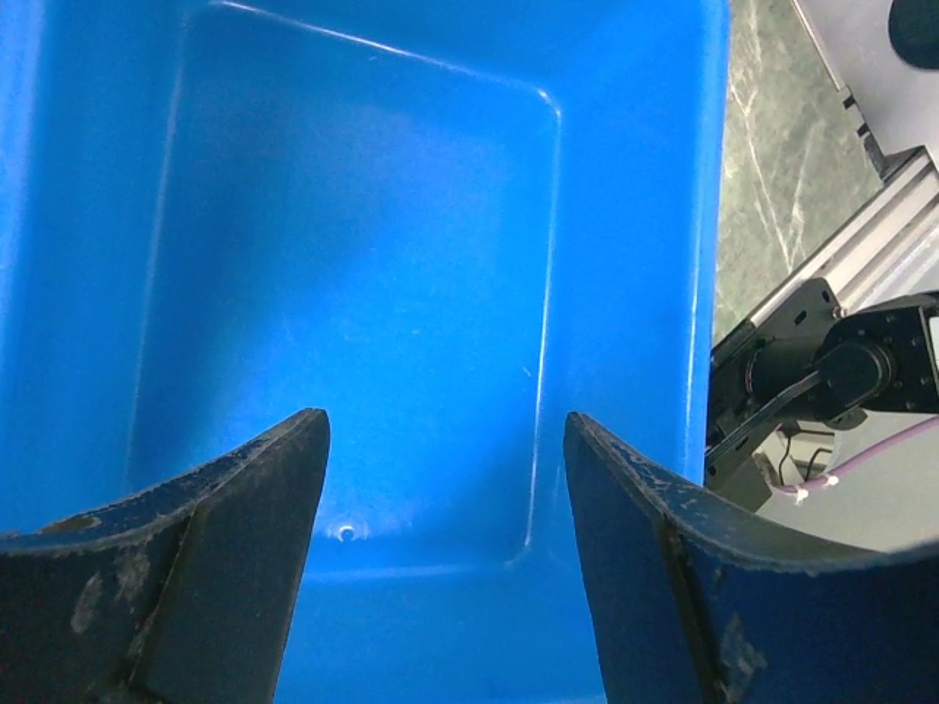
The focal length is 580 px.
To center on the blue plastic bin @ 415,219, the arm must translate left.
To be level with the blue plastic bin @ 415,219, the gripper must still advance 0.219m.
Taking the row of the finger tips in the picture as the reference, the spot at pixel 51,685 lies below it.
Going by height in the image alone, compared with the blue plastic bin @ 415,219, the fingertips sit lower.
